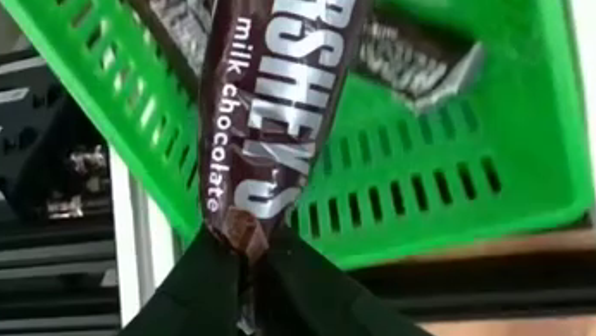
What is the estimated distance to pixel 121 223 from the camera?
170 millimetres

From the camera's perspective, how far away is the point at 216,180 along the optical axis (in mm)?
90

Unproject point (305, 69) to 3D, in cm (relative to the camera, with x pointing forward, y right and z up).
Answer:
(8.7, 0.1, 1.5)

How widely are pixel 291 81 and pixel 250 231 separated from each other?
0.081 feet

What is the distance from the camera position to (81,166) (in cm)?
29.5

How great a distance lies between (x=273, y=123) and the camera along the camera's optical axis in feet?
0.290

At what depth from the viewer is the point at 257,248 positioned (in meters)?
0.089

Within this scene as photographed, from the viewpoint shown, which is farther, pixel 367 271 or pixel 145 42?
pixel 367 271

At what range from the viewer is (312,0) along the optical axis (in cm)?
8.5

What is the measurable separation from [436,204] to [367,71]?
47mm

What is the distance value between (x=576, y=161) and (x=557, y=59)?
31mm

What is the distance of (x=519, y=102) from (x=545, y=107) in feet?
0.050

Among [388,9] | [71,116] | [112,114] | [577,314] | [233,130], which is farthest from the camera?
[71,116]

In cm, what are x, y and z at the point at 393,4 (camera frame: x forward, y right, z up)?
(18.0, 2.9, 5.1)

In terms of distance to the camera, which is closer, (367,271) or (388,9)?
(388,9)

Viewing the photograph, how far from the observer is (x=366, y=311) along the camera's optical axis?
0.070 m

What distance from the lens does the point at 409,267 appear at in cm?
26.7

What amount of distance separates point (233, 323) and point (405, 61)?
0.137 m

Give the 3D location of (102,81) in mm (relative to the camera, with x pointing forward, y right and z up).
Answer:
(144, -53, 23)

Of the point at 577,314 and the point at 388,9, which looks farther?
the point at 577,314

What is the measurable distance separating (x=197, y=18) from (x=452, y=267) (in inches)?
6.57

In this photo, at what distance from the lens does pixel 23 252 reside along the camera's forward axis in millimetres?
248

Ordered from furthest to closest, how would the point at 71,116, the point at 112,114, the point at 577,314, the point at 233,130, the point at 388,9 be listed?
the point at 71,116, the point at 577,314, the point at 388,9, the point at 112,114, the point at 233,130
